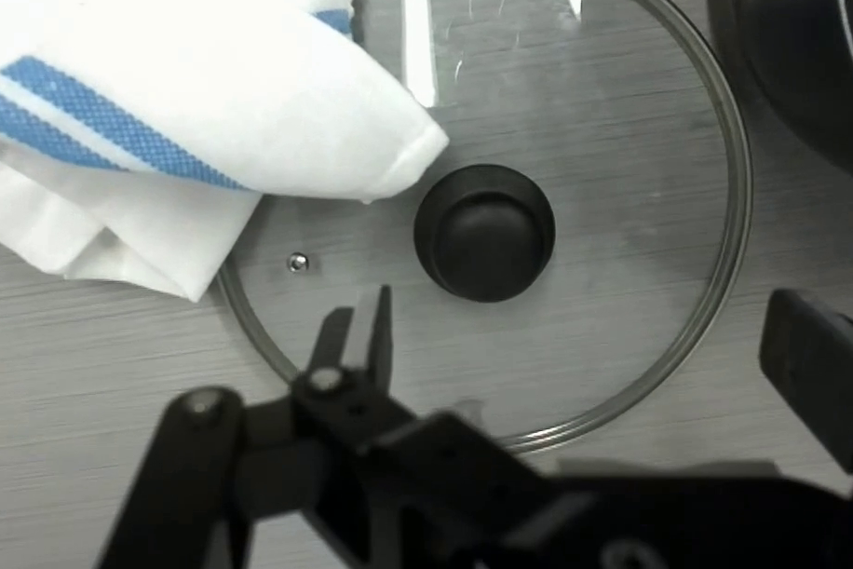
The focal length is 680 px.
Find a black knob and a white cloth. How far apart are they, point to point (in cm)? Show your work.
Black knob: pixel (485, 213), depth ~ 25.7 cm
White cloth: pixel (191, 39), depth ~ 20.9 cm
Difference in the image plane ~ 10.6 cm
Depth difference = 25.7 - 20.9 = 4.8 cm
Total distance = sqrt(difference in the image plane**2 + depth difference**2) = sqrt(10.6**2 + 4.8**2) = 11.6 cm
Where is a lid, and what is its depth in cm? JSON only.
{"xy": [563, 283], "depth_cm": 32.8}
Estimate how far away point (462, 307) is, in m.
0.331
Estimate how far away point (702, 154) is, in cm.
31.0
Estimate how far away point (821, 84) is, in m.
0.222
